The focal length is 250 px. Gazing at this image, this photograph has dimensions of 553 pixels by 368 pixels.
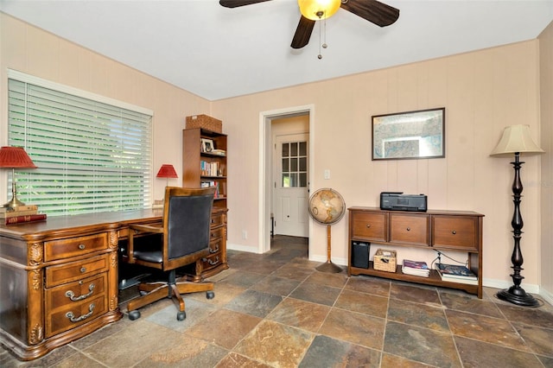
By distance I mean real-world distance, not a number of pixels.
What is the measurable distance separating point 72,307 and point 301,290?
1778mm

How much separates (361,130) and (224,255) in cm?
227

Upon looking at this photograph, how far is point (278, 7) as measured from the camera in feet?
6.31

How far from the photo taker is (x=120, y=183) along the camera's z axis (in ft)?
9.33

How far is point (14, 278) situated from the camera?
1559 millimetres

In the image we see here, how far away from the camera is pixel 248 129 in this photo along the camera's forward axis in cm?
384

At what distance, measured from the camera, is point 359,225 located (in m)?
2.74

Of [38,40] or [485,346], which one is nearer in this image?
[485,346]

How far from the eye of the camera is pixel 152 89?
3.17 m

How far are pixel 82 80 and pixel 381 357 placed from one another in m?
3.42

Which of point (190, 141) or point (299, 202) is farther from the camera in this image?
point (299, 202)

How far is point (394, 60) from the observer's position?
2779 mm

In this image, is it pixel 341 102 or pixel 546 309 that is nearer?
pixel 546 309

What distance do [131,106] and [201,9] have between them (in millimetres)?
1526

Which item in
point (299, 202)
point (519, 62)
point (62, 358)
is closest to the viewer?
point (62, 358)

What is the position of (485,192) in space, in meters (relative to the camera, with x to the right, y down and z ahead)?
(2.13, 0.08, 2.55)

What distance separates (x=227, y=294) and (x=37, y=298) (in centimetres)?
133

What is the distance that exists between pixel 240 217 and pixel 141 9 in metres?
2.75

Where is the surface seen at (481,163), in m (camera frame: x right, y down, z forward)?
(2.11, -0.21, 2.56)

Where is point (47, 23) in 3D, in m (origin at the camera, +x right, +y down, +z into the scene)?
(-1.94, -1.36, 2.12)

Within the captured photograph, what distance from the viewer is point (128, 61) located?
2.77 meters

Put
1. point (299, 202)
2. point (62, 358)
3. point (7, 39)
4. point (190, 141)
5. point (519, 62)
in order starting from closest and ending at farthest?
point (62, 358)
point (7, 39)
point (519, 62)
point (190, 141)
point (299, 202)

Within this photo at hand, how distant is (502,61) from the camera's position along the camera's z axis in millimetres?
2488
